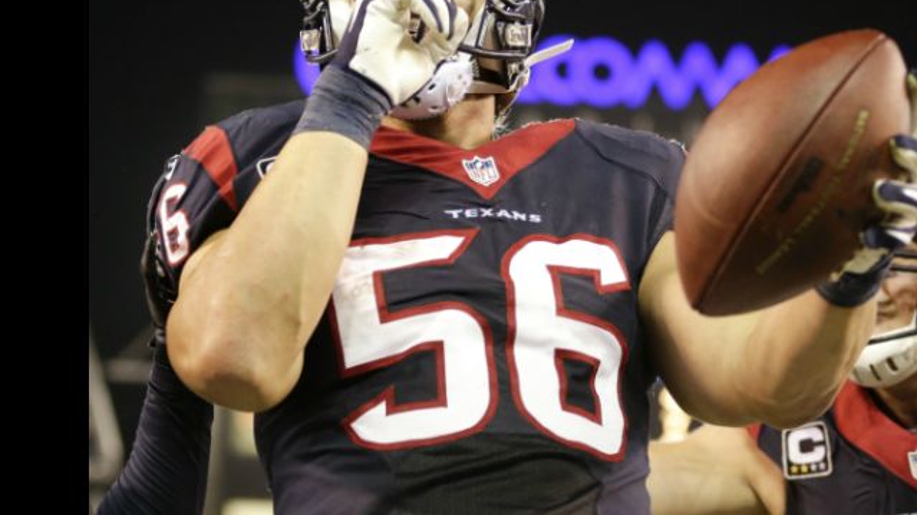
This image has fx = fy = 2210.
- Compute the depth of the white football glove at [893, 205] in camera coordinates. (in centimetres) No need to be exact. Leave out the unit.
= 179
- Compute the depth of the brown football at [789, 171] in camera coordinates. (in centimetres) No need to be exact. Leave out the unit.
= 182
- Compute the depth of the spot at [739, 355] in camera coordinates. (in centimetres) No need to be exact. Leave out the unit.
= 200
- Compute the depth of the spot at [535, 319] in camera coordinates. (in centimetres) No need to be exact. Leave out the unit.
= 203
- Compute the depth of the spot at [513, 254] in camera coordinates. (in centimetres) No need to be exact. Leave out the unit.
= 206
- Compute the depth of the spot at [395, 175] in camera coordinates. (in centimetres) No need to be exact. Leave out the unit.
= 212
